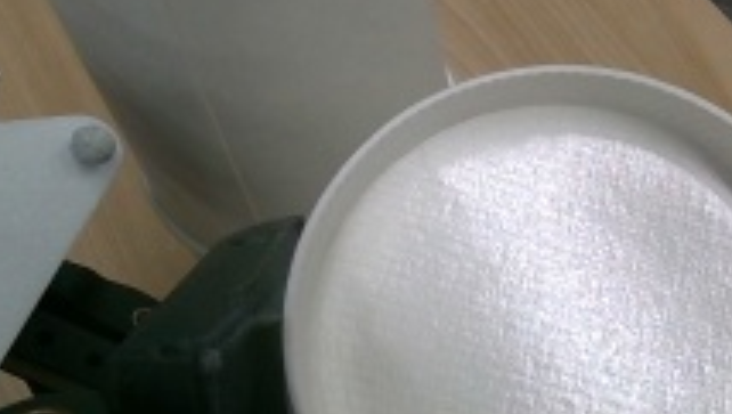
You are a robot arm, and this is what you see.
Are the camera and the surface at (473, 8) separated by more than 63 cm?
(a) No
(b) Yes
a
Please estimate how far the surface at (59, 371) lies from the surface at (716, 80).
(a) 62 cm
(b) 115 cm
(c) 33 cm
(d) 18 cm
c
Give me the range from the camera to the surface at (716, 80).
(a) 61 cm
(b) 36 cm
b
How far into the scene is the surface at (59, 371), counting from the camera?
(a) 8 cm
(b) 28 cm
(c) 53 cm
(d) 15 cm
d
